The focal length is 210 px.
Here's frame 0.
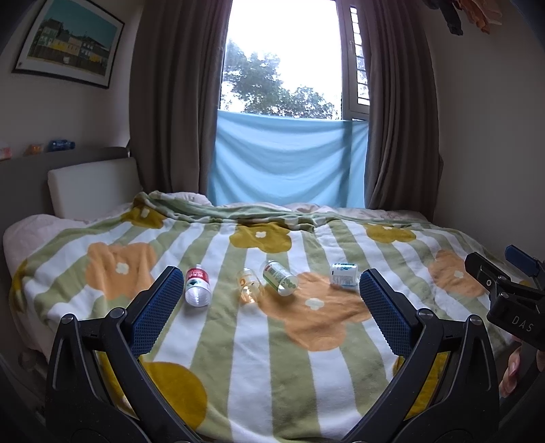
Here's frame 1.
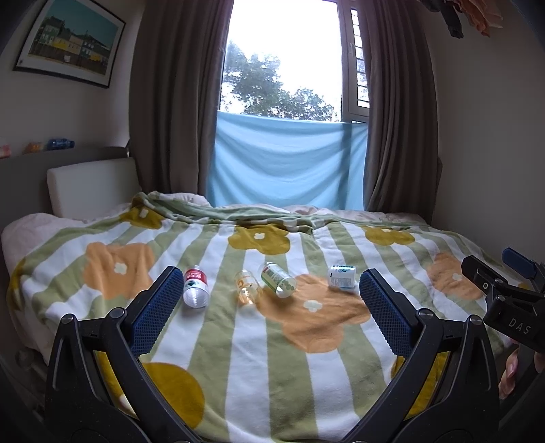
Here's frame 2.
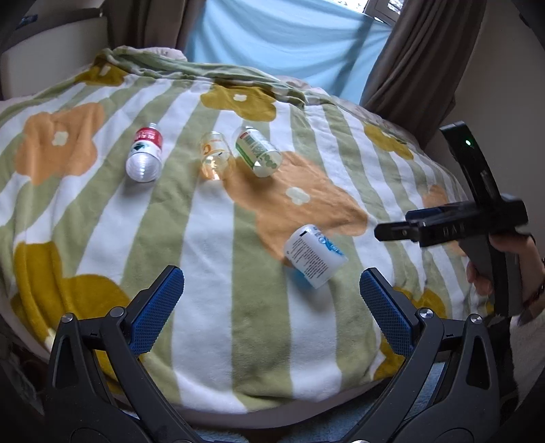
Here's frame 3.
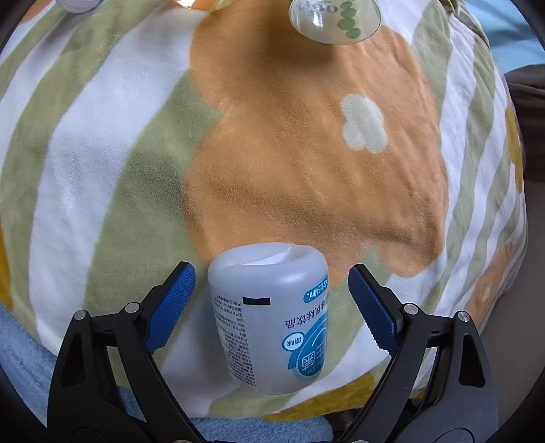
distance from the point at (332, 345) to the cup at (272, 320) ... 11.6 centimetres.
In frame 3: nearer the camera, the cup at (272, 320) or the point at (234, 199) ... The cup at (272, 320).
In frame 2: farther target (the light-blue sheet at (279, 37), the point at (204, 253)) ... The light-blue sheet at (279, 37).
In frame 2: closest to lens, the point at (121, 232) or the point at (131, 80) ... The point at (121, 232).
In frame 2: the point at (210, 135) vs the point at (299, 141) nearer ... The point at (210, 135).
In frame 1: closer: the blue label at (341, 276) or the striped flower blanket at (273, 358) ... The striped flower blanket.
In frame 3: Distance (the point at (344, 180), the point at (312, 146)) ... 3.2 centimetres.
